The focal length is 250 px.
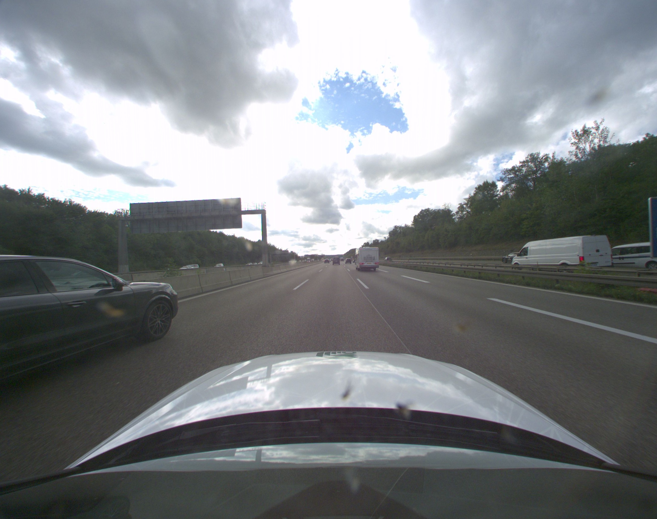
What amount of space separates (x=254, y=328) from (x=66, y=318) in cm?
293

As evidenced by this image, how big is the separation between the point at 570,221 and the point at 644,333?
36.5 m

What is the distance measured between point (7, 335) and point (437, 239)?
255 ft

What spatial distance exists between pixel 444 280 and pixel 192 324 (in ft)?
45.0

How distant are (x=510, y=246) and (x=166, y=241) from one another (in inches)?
3471

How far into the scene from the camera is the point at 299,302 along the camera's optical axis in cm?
859

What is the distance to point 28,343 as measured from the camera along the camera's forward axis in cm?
285

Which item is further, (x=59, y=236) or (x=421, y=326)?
(x=59, y=236)

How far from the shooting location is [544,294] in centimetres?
914

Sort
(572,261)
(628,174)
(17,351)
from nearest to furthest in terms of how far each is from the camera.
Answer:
(17,351), (572,261), (628,174)

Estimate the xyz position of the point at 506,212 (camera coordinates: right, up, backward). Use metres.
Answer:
(31.26, 8.07, -44.31)

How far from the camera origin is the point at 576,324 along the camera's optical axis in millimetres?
5232

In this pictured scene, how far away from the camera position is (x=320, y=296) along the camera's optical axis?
32.0 ft

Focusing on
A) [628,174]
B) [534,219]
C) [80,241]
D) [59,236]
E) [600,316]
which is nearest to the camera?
[600,316]

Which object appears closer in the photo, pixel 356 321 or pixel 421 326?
pixel 421 326

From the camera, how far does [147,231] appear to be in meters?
32.6

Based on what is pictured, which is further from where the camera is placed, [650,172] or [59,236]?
[59,236]

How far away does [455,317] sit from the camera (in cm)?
598

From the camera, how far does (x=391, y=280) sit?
1646 centimetres

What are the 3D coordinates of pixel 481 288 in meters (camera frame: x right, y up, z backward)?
(6.83, -1.38, -11.32)

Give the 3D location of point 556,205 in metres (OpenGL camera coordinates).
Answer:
(27.38, 6.36, -30.17)

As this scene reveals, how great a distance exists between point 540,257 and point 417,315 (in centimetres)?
1896

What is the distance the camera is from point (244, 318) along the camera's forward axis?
640 centimetres
